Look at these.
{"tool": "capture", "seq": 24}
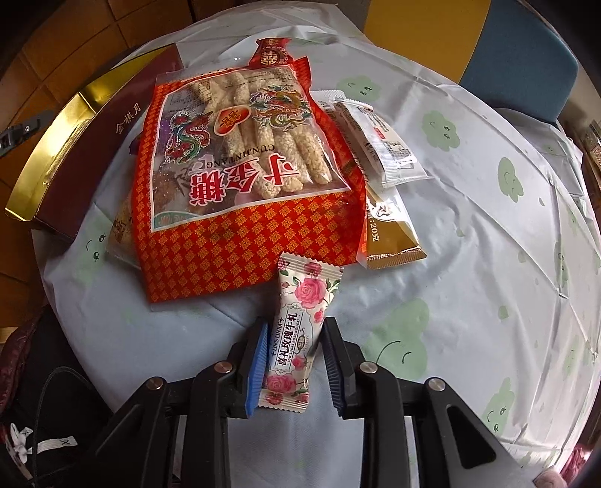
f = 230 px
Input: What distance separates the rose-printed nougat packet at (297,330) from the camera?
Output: About 10.8 cm.
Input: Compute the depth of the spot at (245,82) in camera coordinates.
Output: About 13.4 cm.
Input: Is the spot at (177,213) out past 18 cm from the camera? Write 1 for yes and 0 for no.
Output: 0
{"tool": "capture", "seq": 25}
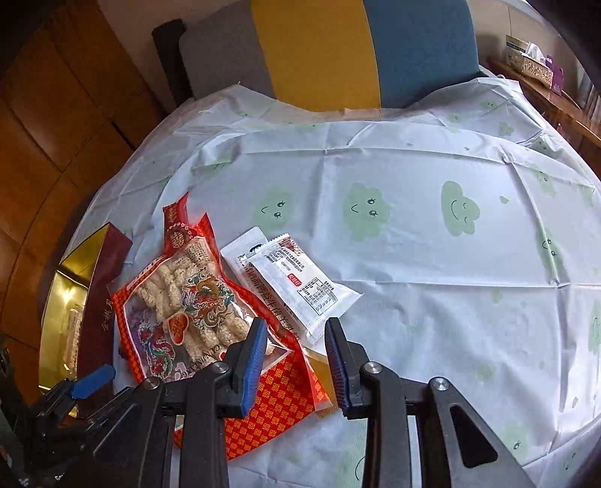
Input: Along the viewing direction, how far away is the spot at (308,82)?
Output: About 62.2 cm.
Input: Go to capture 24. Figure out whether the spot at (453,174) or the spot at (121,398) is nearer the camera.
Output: The spot at (121,398).
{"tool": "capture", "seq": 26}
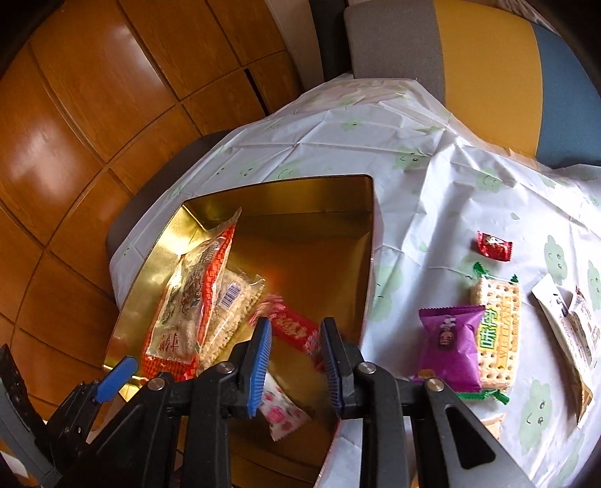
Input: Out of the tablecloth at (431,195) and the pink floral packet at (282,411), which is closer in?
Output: The pink floral packet.
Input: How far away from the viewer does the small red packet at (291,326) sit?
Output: About 19.9 cm.
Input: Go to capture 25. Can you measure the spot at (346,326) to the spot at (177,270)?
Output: About 14.6 cm.
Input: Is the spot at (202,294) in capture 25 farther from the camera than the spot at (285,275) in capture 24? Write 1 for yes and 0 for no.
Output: 1
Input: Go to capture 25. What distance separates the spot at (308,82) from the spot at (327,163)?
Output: About 63.1 cm.
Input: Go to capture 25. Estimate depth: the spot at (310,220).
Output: About 21.8 cm.
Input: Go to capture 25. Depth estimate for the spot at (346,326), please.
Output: About 16.3 cm.
